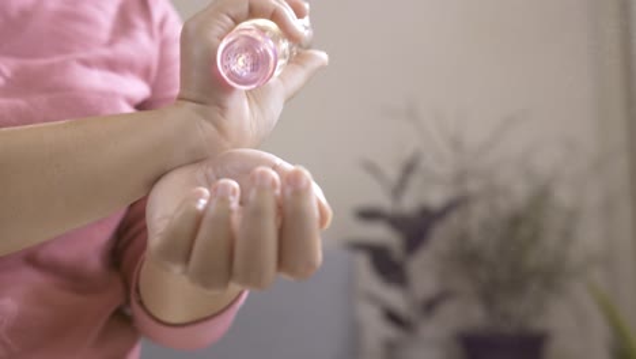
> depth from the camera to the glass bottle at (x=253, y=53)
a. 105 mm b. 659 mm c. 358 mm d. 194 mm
b. 659 mm
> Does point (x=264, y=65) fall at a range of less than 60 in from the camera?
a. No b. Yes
b. Yes
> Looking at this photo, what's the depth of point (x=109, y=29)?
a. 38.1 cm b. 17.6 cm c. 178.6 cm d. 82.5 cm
d. 82.5 cm
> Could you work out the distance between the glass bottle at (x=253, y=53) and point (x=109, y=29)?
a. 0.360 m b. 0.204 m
b. 0.204 m
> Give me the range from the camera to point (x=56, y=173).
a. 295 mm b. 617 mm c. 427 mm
b. 617 mm
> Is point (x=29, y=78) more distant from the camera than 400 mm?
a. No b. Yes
b. Yes
